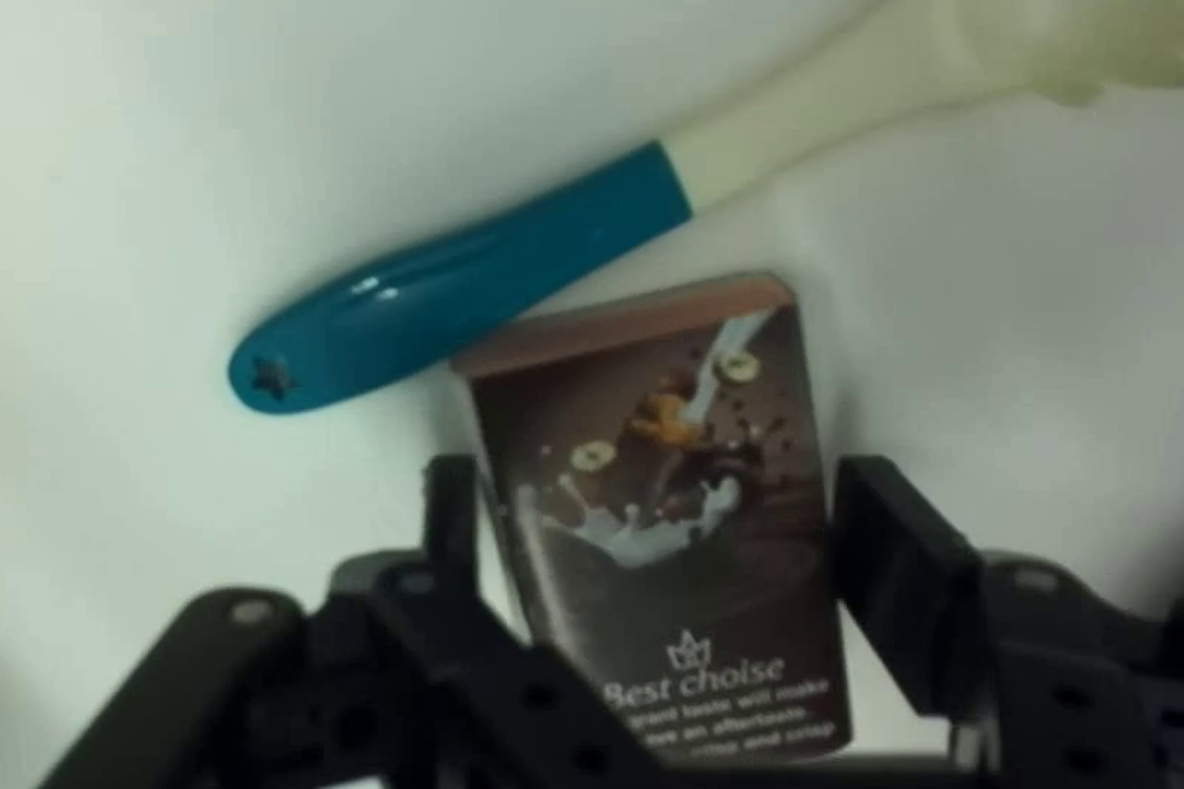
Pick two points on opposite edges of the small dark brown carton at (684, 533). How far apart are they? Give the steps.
Real size ≈ 4.6 cm
Edge pixels: (507, 569), (824, 506)
Size in pixels = √((824 - 507)² + (569 - 506)²) = 323 px
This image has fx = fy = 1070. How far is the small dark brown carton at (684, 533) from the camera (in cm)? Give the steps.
Depth = focal length · real size / size in pixels = 1070 · 4.6 / 323 = 15.2 cm
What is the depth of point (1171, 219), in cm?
15.7
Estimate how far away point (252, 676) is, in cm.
10.6
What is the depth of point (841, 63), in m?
0.14
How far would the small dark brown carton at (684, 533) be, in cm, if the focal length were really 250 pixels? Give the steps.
Depth = focal length · real size / size in pixels = 250 · 4.6 / 323 = 3.6 cm
